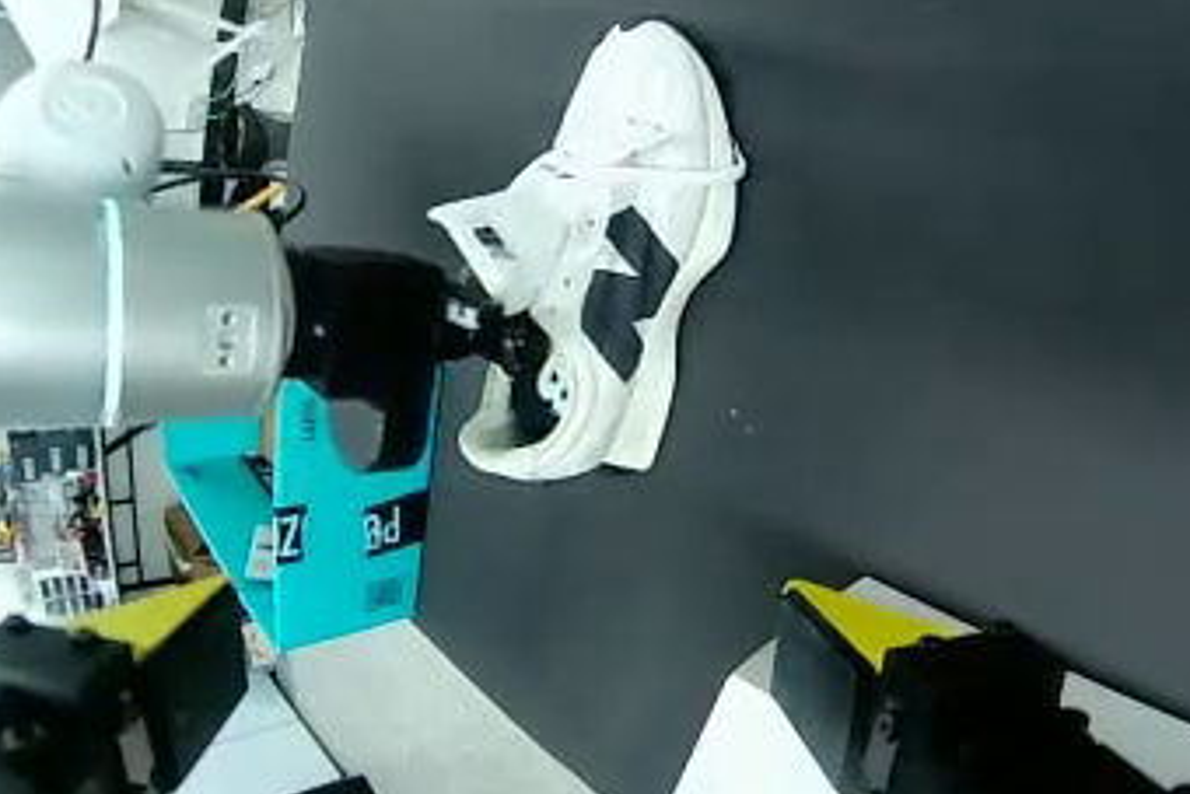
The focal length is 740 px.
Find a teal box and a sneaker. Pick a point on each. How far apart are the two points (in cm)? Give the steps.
Teal box: pixel (316, 547), depth ≈ 62.1 cm
Sneaker: pixel (610, 229), depth ≈ 40.8 cm
Difference in the image plane ≈ 33.4 cm
Depth difference = 62.1 − 40.8 = 21.3 cm
Straight-line distance = √(difference in the image plane² + depth difference²) = √(33.4² + 21.3²) = 39.6 cm
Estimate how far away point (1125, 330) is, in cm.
24.7
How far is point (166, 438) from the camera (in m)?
0.902
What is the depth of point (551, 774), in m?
1.749
